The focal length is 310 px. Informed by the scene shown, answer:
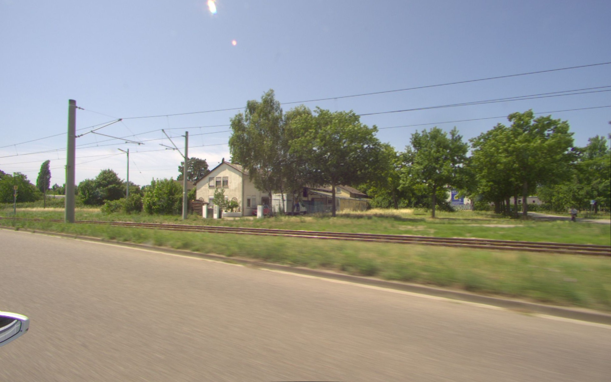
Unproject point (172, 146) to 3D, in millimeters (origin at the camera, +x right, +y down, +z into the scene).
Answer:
(-10589, -3806, 24754)

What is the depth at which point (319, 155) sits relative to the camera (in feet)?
104

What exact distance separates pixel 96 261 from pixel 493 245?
48.2ft

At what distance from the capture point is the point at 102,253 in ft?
28.2

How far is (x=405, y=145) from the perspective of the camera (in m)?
37.3

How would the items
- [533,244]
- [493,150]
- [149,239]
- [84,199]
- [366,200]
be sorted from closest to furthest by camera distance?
[149,239], [533,244], [493,150], [366,200], [84,199]

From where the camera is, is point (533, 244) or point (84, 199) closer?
point (533, 244)

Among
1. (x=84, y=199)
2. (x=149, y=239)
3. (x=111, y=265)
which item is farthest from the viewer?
(x=84, y=199)

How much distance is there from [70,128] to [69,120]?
0.42 metres

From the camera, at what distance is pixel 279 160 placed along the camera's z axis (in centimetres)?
3078

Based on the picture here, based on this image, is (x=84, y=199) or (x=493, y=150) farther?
(x=84, y=199)

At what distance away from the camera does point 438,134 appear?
3471cm

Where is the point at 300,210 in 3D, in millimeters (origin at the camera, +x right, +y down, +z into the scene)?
(-721, 1723, 41298)

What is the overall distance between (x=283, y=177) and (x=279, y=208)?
3643 mm

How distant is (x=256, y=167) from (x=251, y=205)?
12931 mm

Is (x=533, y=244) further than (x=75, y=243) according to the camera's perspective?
Yes

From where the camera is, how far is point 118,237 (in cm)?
1040

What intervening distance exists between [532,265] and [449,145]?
1145 inches

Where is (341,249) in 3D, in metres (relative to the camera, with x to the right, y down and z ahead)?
(0.92, 1.28, 7.96)

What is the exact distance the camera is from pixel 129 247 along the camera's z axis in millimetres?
9470

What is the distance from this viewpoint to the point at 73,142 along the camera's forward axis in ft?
60.1

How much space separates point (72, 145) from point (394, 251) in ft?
64.3

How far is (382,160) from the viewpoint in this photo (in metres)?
30.5
